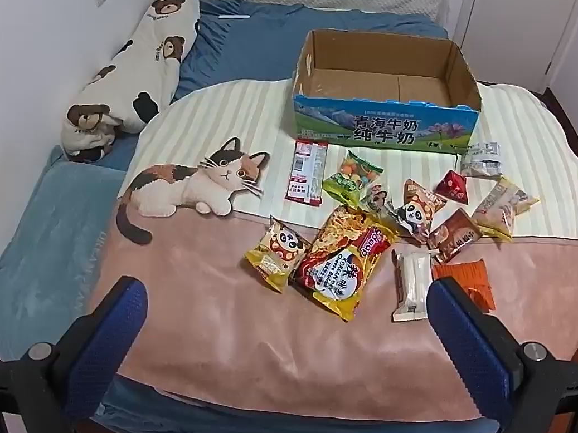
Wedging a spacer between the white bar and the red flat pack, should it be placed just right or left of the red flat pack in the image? Right
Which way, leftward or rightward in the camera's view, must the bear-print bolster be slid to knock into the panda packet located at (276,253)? Rightward
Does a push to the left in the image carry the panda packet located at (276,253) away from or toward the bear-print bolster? Toward
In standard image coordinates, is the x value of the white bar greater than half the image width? Yes
